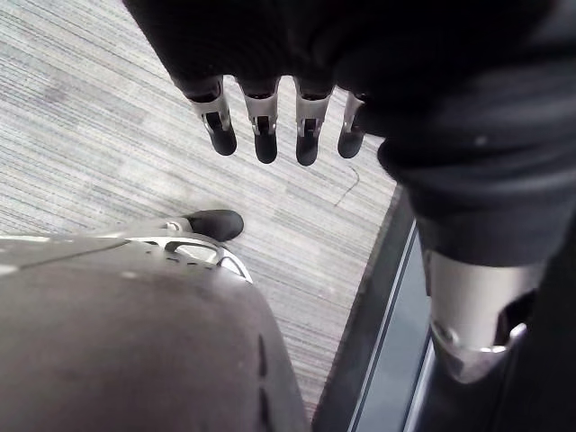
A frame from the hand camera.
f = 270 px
estimated depth of the spot at (51, 29)	49.0 cm
estimated depth of the spot at (353, 261)	62.8 cm
estimated depth of the spot at (368, 348)	51.2 cm
estimated depth of the spot at (122, 85)	51.9 cm
estimated depth of the spot at (445, 295)	7.8 cm
estimated depth of the spot at (184, 150)	54.5 cm
the spot at (268, 312) depth value	18.8 cm
real distance the spot at (368, 348) to the spot at (445, 295)	49.2 cm
